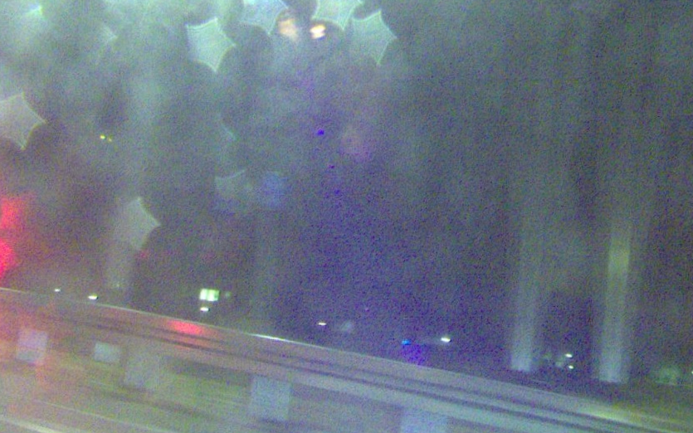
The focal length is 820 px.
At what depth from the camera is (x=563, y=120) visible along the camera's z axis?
18.3 meters

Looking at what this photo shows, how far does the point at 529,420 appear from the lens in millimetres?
5878

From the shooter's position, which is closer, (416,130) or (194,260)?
(194,260)

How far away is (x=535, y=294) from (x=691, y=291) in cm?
4288

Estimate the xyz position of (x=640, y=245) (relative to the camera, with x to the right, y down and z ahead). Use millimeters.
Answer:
(6518, 640, 18085)

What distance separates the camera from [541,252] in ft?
58.5

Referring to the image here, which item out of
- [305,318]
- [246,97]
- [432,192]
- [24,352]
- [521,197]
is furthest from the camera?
[246,97]

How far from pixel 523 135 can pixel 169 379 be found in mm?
11895

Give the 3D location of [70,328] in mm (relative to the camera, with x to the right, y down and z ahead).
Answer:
(-2423, 947, 7155)

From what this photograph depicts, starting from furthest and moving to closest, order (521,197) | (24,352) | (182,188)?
1. (182,188)
2. (521,197)
3. (24,352)

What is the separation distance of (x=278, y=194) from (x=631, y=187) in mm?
9011

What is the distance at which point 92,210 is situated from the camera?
52.8 meters

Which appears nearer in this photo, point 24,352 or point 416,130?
point 24,352

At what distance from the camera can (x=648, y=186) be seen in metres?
18.3

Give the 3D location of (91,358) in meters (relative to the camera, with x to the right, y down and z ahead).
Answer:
(-2.91, 1.57, 9.32)

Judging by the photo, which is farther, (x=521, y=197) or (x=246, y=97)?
(x=246, y=97)

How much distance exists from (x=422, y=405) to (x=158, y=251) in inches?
1870

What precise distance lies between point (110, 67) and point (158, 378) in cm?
5858

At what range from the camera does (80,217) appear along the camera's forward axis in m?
59.2

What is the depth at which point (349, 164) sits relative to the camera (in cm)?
5241

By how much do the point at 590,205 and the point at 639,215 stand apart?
1319mm

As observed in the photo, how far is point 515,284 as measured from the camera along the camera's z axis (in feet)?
58.4

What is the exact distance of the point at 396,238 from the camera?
49478 millimetres
